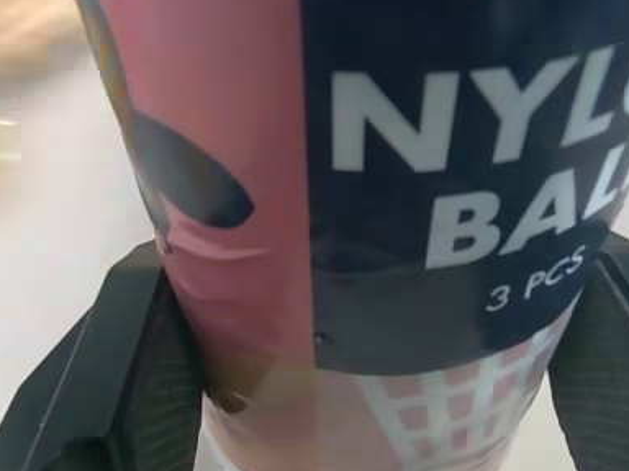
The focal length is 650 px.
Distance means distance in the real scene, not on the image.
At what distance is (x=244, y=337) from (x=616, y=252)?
0.043 metres

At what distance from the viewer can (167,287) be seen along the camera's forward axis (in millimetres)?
72

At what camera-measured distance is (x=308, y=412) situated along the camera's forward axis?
0.229 ft

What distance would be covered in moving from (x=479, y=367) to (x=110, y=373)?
0.036 m

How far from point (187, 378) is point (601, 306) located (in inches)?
1.86

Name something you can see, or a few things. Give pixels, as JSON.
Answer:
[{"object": "tube", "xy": [441, 82]}]

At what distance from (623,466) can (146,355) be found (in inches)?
2.00

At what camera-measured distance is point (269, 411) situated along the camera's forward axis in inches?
2.85

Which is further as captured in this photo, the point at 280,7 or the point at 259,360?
the point at 259,360

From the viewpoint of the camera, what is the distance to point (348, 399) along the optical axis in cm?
6.6

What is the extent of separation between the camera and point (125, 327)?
0.217ft

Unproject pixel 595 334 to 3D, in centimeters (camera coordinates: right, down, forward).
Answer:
(3.1, 1.1, 7.2)

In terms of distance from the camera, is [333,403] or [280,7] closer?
[280,7]

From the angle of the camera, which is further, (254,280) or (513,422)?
(513,422)

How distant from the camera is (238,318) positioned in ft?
0.206

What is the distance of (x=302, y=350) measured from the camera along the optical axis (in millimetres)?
62

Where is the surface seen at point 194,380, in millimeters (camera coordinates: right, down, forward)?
(-15, 17, 78)

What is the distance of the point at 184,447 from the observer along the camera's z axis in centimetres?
7.4
